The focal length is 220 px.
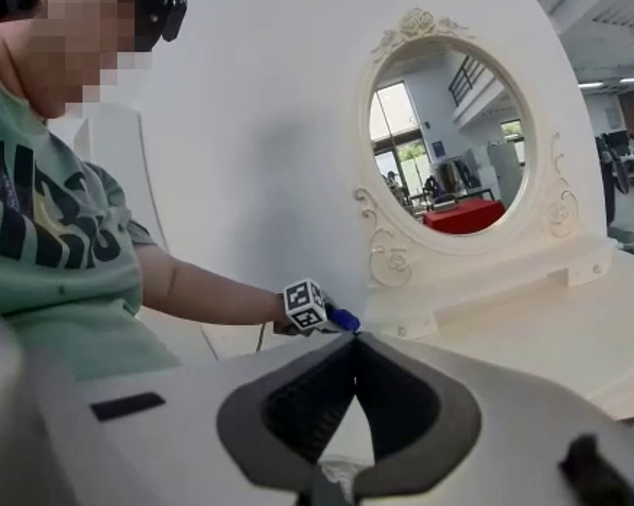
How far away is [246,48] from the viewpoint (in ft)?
1.954

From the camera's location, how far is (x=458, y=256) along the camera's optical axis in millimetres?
539

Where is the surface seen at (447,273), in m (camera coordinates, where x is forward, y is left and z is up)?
(0.563, -0.376, -0.069)

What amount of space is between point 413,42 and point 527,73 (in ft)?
1.159

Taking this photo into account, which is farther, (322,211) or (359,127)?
(322,211)

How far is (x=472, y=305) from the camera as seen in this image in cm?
48.2

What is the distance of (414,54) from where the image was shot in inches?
17.36

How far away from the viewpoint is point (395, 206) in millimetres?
556

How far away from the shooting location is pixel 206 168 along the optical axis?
0.778 meters

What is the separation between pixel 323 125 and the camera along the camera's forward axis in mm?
588

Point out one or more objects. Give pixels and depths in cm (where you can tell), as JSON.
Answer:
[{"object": "tabletop", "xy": [569, 311]}, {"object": "cloth", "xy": [340, 321], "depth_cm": 55.1}]

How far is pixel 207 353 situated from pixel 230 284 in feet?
2.631

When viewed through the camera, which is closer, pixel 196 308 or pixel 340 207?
pixel 196 308

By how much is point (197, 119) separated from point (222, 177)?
0.277m

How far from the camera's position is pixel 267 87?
2.016ft

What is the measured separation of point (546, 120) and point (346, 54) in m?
0.632

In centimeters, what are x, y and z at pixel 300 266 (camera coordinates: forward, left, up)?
(74.5, 5.7, -4.7)

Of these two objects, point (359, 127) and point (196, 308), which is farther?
point (359, 127)
